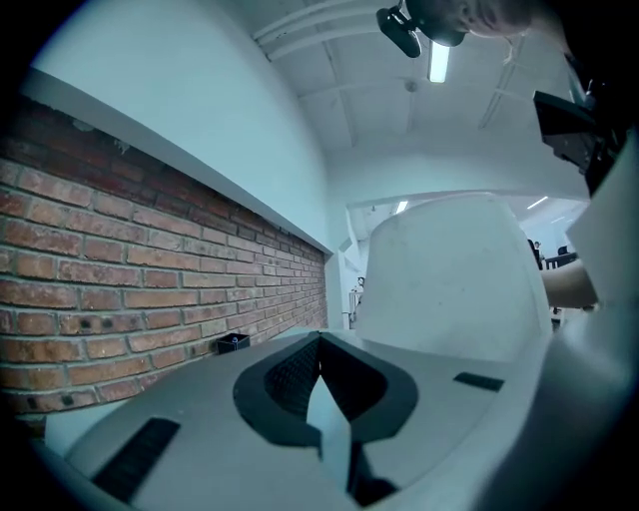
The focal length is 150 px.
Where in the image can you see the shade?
(450, 279)

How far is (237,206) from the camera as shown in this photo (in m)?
0.66

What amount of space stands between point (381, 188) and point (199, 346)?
2.42 metres

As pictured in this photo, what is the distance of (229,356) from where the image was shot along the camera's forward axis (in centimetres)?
6.6

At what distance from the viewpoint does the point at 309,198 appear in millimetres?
1279

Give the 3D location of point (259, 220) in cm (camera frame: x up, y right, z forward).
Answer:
(20.9, -33.6, 81.2)

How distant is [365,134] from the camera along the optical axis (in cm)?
204.5

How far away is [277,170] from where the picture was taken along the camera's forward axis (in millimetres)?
785

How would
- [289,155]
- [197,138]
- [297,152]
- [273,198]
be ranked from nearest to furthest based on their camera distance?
[197,138]
[273,198]
[289,155]
[297,152]

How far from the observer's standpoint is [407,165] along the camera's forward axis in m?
1.88

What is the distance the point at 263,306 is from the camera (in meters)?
0.77

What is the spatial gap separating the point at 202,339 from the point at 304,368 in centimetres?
56.6

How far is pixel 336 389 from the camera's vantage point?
8.1cm

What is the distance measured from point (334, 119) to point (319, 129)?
0.28 m

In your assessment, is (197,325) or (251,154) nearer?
(197,325)

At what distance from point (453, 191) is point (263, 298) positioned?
8.812ft

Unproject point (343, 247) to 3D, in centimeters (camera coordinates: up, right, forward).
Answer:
(14.0, 36.3, 213.1)

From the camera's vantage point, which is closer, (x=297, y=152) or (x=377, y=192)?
(x=297, y=152)
